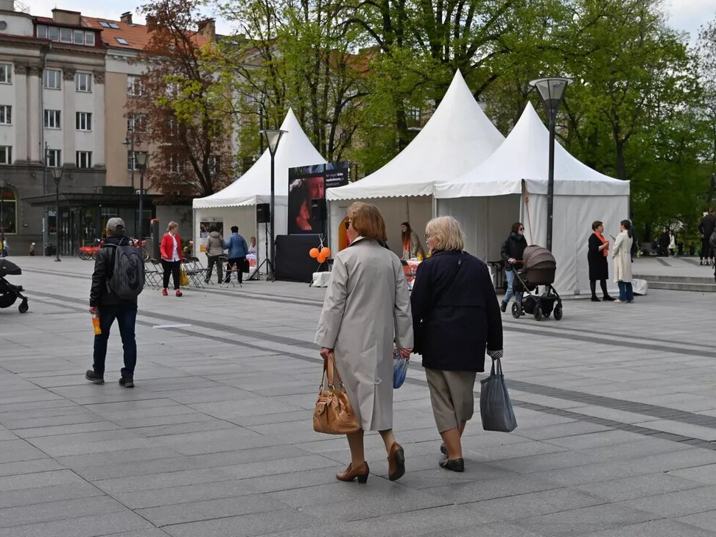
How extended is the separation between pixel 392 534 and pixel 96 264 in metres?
5.83

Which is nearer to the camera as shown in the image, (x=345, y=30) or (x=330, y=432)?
(x=330, y=432)

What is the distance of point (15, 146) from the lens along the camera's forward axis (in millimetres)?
71736

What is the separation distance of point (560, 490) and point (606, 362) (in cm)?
603

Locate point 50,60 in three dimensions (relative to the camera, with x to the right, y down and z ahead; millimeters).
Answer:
(-22240, -15022, 73310)

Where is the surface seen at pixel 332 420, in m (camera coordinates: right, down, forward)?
(-0.15, 0.88, 5.89)

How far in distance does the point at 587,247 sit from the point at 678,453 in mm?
15883

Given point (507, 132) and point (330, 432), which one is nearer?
point (330, 432)

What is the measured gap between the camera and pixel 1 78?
2804 inches

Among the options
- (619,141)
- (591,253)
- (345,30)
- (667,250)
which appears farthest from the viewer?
(667,250)

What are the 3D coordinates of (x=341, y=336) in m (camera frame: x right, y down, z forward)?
(-0.10, 0.41, 6.11)

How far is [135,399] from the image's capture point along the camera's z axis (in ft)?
30.8

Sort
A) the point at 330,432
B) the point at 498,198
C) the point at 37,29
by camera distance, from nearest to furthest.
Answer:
the point at 330,432 < the point at 498,198 < the point at 37,29

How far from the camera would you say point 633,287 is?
2357 cm

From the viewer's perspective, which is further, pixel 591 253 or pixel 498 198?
pixel 498 198

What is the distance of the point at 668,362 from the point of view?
1185 centimetres

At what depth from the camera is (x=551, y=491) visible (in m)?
6.07

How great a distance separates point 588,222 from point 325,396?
17645 mm

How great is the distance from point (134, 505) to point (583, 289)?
18.3m

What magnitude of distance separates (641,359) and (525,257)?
15.8 ft

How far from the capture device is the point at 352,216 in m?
6.25

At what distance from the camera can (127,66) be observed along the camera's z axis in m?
76.9

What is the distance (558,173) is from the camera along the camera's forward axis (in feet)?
73.5
